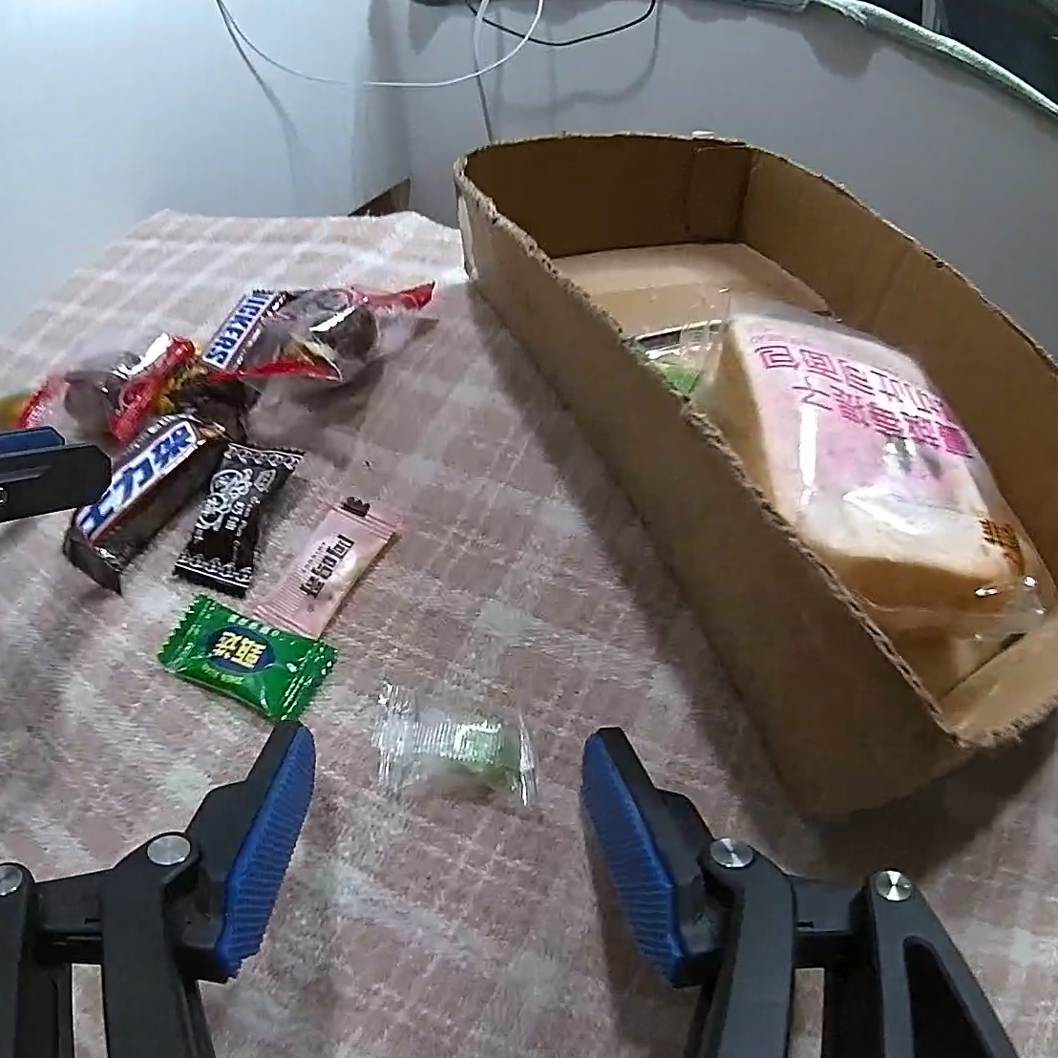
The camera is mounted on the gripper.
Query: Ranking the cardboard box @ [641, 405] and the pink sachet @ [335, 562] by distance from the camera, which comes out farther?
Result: The pink sachet is the more distant one.
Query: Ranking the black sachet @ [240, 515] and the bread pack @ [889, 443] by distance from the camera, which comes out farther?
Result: The black sachet is the more distant one.
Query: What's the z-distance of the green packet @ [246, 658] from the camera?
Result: Maybe 15.1 cm.
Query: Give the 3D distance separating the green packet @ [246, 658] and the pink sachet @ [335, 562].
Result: Roughly 3.7 cm.
